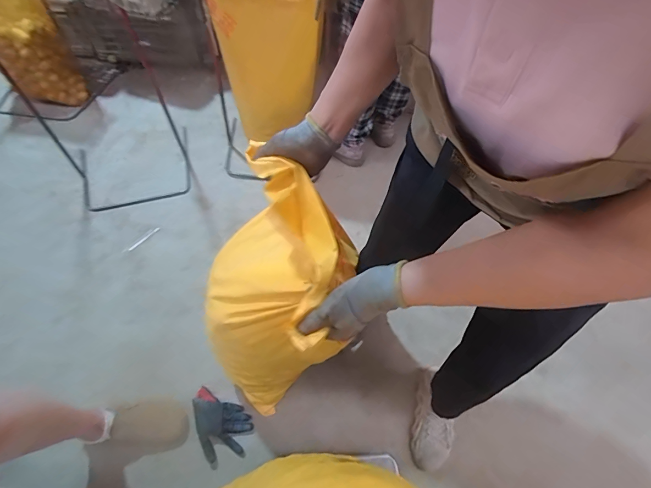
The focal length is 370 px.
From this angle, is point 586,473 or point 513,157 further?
point 586,473

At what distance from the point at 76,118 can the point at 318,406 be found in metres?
1.519

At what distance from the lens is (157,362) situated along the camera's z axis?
1013 millimetres

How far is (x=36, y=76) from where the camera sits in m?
1.457

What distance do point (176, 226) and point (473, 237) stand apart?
1.017m

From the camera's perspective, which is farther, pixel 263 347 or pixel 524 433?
pixel 524 433

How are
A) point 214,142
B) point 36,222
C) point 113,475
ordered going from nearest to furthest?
point 113,475
point 36,222
point 214,142

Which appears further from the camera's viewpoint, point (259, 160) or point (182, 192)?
point (182, 192)

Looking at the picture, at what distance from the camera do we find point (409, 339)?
1132 mm

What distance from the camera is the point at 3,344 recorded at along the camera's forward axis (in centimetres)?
97.5

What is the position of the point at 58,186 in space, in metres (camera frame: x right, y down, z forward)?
(-0.978, -0.210, 1.345)

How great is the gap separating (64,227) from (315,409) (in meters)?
1.025

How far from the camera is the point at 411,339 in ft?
3.710

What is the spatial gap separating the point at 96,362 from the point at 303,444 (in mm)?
578

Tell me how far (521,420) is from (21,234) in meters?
1.659

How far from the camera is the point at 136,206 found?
133.2 centimetres

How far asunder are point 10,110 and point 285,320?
1860 mm

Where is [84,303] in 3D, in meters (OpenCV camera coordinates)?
(-0.720, 0.177, 1.100)

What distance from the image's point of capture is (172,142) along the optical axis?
57.91 inches

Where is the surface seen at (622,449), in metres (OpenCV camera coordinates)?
(0.775, 0.538, 0.961)

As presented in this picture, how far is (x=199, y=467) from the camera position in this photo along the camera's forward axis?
0.907m

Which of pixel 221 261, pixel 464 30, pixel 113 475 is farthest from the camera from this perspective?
pixel 113 475

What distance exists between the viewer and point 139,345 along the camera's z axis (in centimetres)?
102.0
